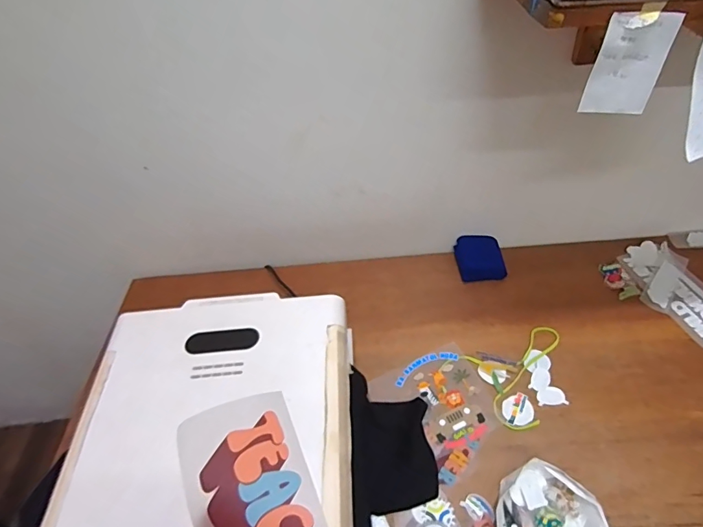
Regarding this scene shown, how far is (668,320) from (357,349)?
0.68 meters

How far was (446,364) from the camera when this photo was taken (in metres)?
0.90

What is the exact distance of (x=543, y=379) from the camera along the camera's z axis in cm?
84.7

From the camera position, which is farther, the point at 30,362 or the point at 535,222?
the point at 30,362

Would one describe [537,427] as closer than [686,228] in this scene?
Yes

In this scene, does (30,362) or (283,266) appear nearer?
(283,266)

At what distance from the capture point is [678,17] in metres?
0.42

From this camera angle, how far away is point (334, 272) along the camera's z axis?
109.5cm

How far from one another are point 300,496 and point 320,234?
0.86 m

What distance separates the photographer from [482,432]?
0.80m

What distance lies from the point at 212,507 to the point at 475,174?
92.7 centimetres

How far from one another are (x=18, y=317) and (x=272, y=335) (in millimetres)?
1150

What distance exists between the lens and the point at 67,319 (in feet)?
5.28

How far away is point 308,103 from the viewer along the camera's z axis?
85.3 cm

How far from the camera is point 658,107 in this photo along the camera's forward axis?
2.982ft

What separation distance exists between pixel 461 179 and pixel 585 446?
2.021 ft

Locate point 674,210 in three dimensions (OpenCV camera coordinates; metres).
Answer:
(0.818, -0.136, 1.041)

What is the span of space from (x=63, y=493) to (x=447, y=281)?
2.601 feet

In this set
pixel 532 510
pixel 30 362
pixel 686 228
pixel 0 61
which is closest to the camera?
pixel 532 510

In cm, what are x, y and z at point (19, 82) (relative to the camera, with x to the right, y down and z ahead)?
(-66.2, -36.5, 96.4)

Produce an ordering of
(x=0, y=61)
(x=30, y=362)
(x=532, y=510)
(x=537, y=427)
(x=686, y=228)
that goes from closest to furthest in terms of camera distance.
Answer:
(x=532, y=510) → (x=537, y=427) → (x=0, y=61) → (x=686, y=228) → (x=30, y=362)

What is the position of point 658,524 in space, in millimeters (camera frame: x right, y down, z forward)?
(493, 420, 663)

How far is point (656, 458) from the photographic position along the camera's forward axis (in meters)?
0.73
